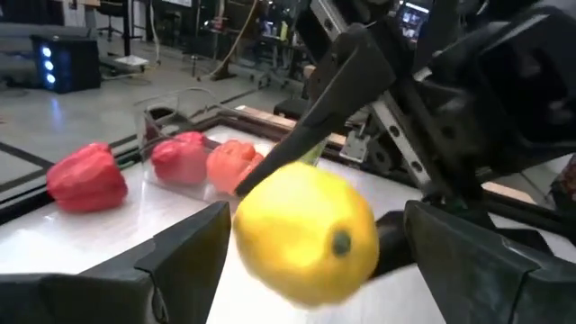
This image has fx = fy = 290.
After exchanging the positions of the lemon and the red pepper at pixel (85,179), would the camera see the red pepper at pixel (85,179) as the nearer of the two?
Yes
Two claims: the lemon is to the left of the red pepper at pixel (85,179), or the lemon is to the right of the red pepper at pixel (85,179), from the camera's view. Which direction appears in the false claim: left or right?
Left
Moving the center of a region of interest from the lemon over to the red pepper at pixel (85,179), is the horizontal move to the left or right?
Left
